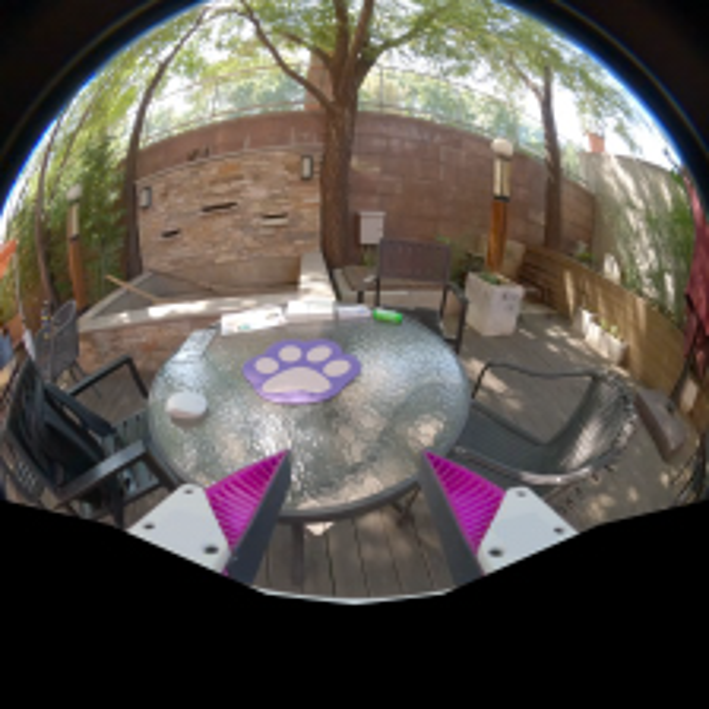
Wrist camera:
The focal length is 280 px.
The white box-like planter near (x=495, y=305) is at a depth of 231.2 cm.
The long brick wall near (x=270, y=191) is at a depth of 281.2 cm.
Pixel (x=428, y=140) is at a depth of 288.0 cm.
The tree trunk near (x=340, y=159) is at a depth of 262.1 cm.
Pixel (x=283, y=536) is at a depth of 89.1 cm.
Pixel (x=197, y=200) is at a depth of 265.8 cm.
